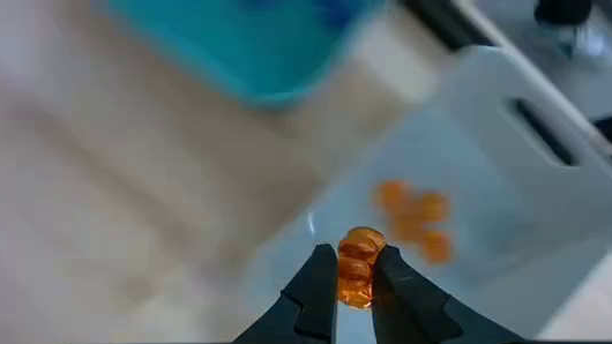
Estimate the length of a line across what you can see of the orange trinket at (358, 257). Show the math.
Real size ≈ 2.2 cm
Endpoints: (347, 305), (366, 227)
Size in the image = √((366 − 347)² + (305 − 227)²) = 80 px
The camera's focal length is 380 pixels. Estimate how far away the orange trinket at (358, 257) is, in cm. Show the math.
Distance = focal length × real size ÷ size in the image = 380 × 2.2 ÷ 80 = 10.5 cm
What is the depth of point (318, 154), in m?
0.269
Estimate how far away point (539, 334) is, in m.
0.199
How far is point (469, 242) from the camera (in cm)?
27.8
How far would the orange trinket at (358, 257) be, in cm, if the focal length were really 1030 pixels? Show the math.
Distance = focal length × real size ÷ size in the image = 1030 × 2.2 ÷ 80 = 28.3 cm
